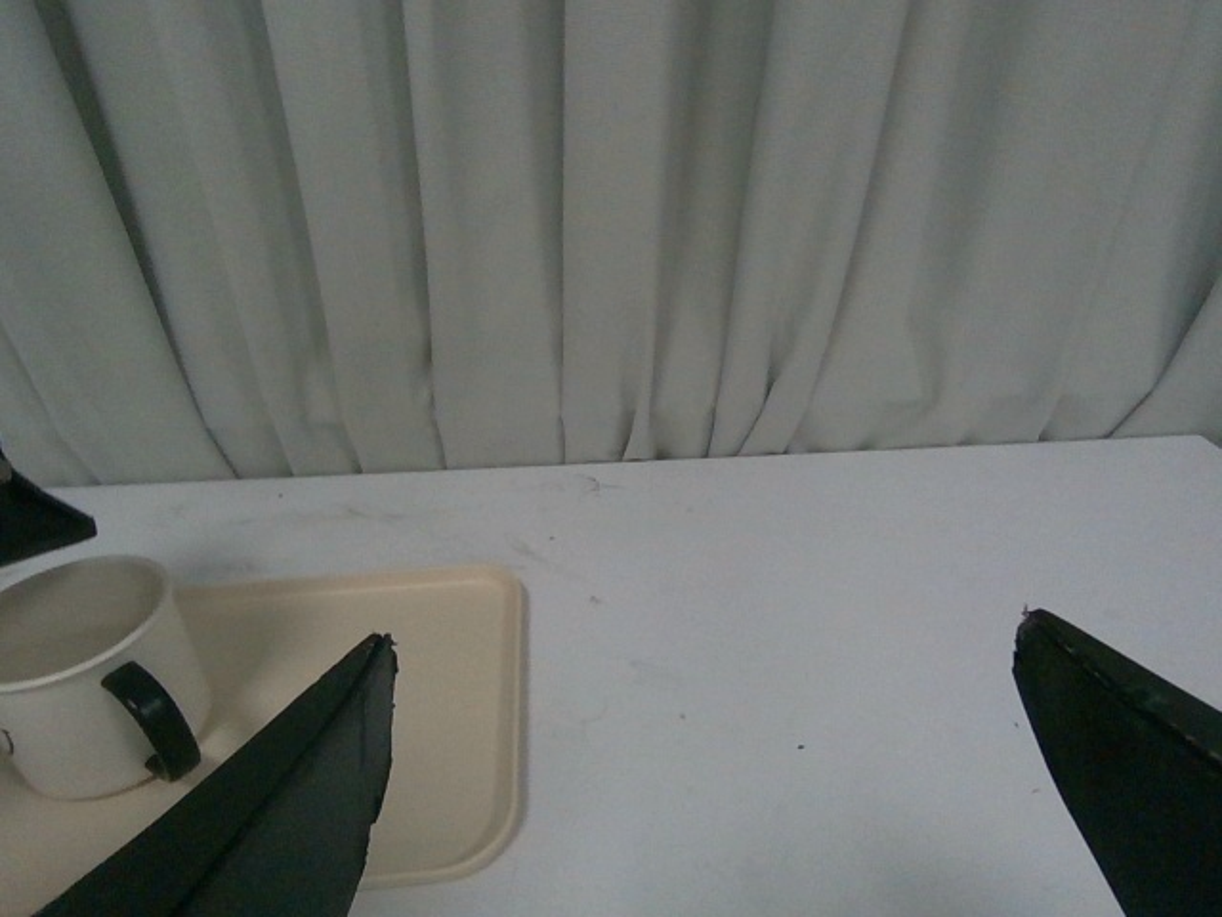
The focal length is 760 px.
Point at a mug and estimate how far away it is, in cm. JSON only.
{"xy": [104, 688], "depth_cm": 34.2}
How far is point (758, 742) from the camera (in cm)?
40.3
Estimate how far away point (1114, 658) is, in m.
0.08
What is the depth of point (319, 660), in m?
0.46
